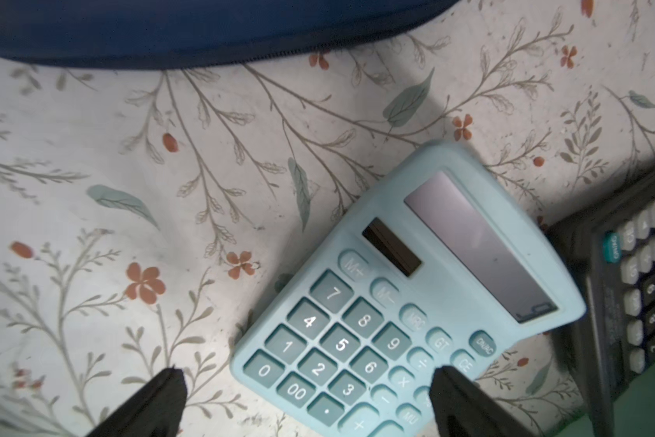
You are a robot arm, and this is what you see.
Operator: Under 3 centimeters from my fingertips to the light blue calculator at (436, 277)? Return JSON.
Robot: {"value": false}
